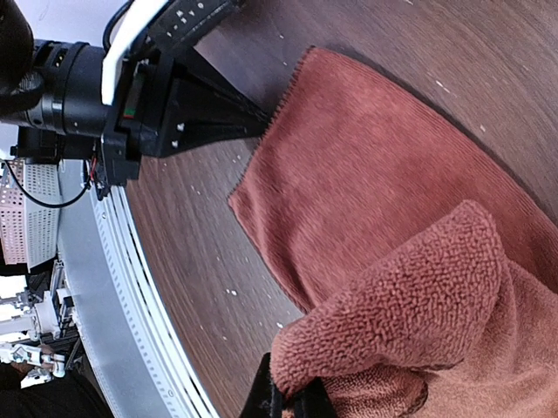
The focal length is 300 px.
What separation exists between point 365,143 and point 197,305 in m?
0.215

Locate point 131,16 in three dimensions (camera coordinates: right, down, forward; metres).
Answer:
(-0.063, -0.079, 0.093)

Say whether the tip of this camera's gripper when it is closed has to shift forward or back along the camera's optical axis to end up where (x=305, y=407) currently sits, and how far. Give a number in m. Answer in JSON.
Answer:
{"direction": "back", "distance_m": 0.032}

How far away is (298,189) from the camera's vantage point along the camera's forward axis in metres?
0.194

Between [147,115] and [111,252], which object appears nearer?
[147,115]

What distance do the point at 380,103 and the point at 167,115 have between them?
4.73 inches

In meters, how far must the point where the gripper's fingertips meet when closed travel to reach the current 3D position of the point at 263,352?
0.146

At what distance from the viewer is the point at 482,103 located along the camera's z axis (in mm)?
125

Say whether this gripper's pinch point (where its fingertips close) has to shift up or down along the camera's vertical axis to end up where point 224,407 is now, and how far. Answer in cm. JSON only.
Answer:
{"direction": "down", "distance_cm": 15.8}

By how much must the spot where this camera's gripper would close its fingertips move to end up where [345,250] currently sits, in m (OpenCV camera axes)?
(0.037, -0.028, 0.085)

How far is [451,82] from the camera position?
0.438ft

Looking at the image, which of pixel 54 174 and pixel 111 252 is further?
pixel 54 174

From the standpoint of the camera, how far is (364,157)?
167mm

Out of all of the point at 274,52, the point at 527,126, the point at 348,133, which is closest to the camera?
the point at 527,126

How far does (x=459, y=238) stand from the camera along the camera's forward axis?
0.085 m

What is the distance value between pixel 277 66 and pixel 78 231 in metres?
0.543

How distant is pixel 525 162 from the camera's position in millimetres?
113

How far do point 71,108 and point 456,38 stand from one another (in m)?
0.218

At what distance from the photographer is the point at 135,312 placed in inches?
14.06

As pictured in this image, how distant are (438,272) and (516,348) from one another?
6.5cm

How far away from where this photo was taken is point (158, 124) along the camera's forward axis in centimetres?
13.3

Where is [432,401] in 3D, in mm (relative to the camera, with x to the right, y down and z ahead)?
(84, 109, 127)

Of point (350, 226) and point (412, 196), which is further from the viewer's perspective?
point (350, 226)

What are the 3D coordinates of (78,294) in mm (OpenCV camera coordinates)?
(-483, 207, 563)

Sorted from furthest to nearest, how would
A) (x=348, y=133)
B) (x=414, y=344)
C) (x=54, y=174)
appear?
(x=54, y=174)
(x=348, y=133)
(x=414, y=344)

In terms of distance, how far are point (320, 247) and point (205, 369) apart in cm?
19.9

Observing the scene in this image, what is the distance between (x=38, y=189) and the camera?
22.63 inches
